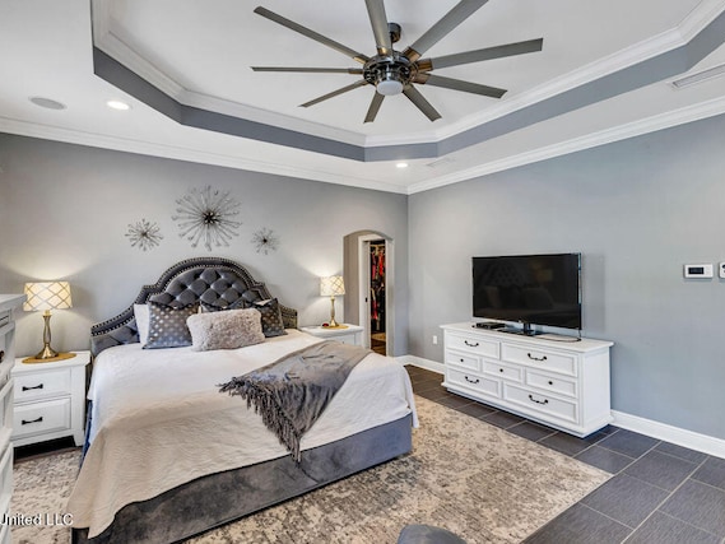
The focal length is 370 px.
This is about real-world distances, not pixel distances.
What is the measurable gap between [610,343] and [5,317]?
4242mm

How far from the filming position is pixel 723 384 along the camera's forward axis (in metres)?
2.92

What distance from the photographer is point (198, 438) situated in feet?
6.94

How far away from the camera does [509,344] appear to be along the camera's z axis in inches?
151

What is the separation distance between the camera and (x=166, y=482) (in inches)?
78.6

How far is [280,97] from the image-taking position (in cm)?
335

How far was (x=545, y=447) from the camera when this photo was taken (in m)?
3.12

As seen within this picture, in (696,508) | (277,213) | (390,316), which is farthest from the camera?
(390,316)

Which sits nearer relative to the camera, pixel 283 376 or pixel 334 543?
pixel 334 543

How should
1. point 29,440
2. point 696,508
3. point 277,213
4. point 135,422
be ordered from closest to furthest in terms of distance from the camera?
point 135,422
point 696,508
point 29,440
point 277,213

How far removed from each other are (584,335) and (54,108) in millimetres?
5106

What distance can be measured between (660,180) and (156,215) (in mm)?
4783

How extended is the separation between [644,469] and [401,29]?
3568 millimetres

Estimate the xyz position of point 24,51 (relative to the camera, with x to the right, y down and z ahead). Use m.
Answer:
(-1.97, -1.29, 2.20)

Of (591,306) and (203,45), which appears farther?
(591,306)

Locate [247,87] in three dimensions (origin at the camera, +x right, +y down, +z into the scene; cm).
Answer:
(-97, -156, 317)

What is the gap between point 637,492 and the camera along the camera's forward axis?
2482 mm

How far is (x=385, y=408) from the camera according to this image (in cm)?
283

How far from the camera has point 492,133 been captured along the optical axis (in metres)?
3.71

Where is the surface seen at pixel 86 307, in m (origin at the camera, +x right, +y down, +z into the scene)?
(-2.61, 0.34, 3.56)

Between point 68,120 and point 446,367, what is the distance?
14.8 ft

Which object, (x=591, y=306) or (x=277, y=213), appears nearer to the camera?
(x=591, y=306)

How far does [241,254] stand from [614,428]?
422 cm
